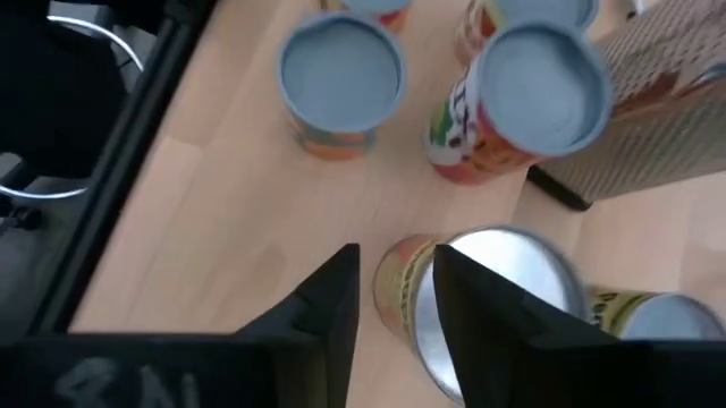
the red-orange can at 523,112 ahead of fingertips along the tool axis - 7.5 cm
range to the silver-topped can at 505,248 from gripper tips - 5.3 cm
wrist cam up-down from the gripper's centerline to the lid at 542,77 - up: 5.1 cm
finger alignment to the red-orange can at 523,112 - right: 6.3 cm / up: 3.6 cm
the lid at 542,77 offset from gripper (L/R) - right: 7.4 cm
the lid at 542,77 distance along gripper axis - 8.5 cm
